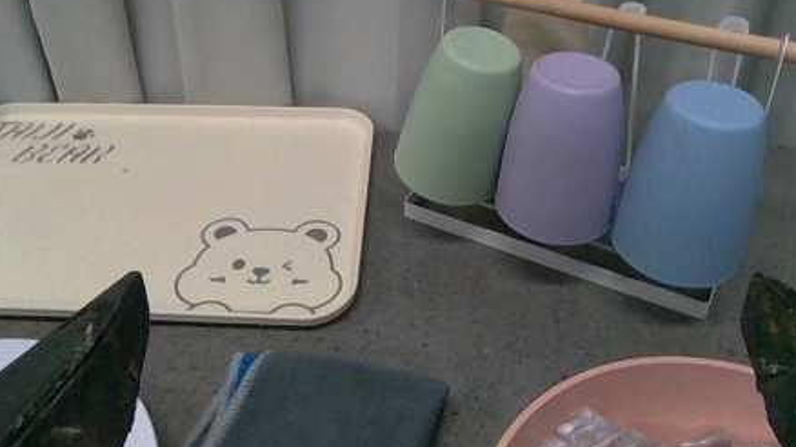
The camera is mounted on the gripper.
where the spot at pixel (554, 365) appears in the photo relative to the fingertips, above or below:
below
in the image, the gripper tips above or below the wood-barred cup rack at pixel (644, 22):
below
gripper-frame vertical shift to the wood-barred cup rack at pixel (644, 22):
108mm down
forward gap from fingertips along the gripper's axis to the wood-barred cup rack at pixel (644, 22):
371mm
